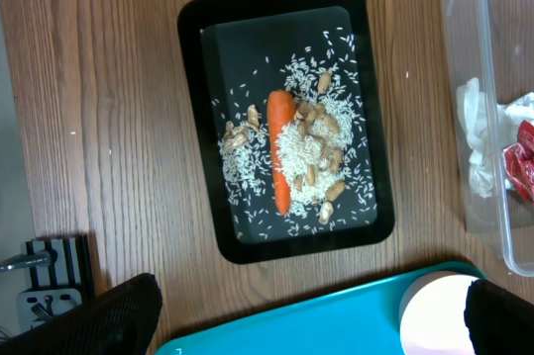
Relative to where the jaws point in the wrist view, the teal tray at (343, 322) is twenty-five centimetres down.
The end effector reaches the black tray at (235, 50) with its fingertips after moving nine centimetres left, four centimetres up and thirty-one centimetres forward.
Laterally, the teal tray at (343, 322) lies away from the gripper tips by three centimetres right.
